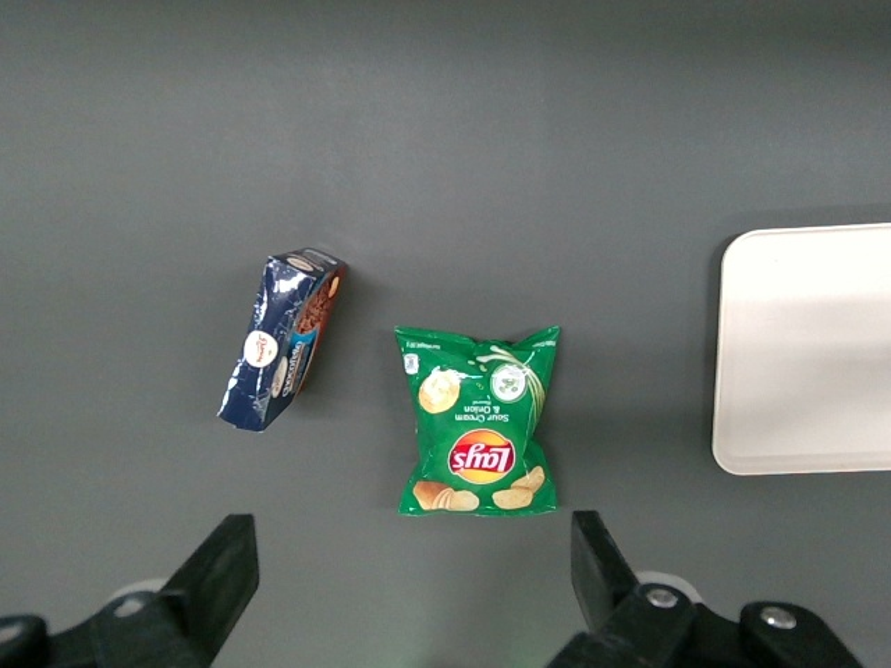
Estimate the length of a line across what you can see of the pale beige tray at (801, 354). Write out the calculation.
Real span: about 26.0 cm
Edge pixels: (801, 228), (801, 472)
Apparent span = 472 - 228 = 244 px
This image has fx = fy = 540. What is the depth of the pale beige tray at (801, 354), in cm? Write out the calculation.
Depth = focal length * real span / apparent span = 540 * 26.0 / 244 = 57.5 cm
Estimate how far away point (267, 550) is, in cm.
62.5
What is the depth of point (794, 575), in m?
0.613
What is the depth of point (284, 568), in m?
0.619
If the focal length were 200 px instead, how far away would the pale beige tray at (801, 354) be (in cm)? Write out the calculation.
Depth = focal length * real span / apparent span = 200 * 26.0 / 244 = 21.3 cm
